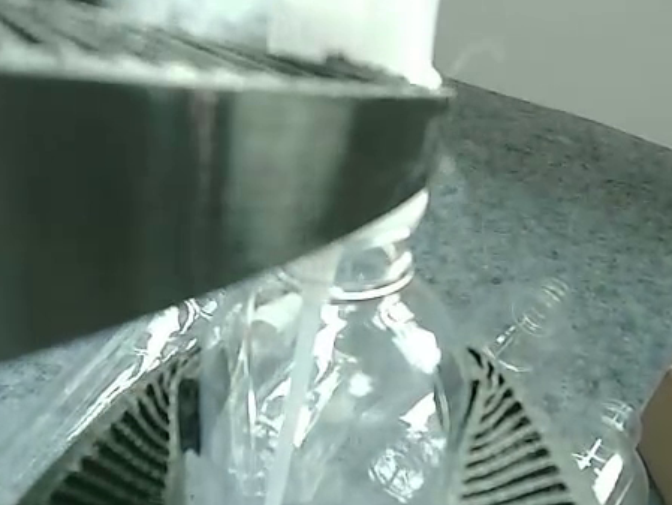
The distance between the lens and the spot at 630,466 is 245 millimetres.
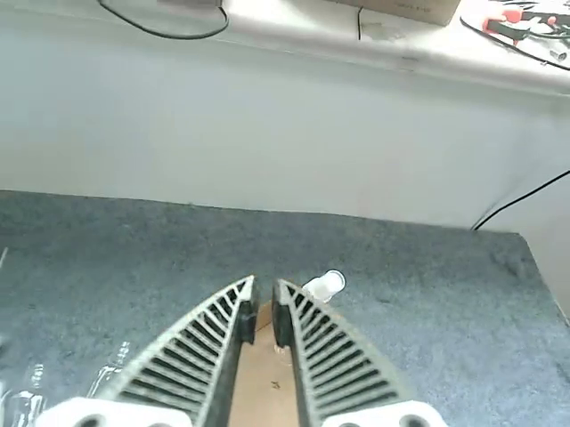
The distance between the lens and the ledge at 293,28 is 329 millimetres.
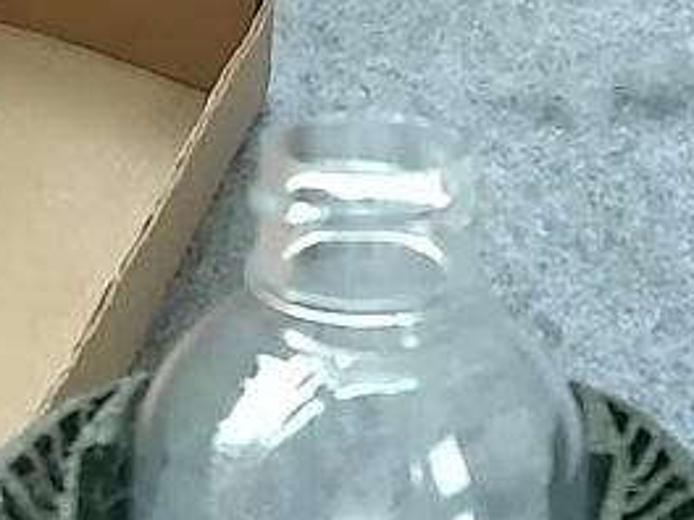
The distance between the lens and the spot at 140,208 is 261 millimetres.
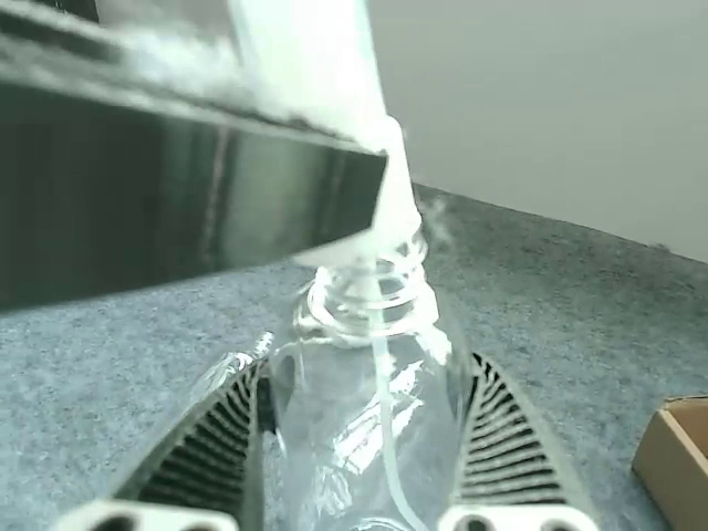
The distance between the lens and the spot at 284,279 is 364 millimetres.
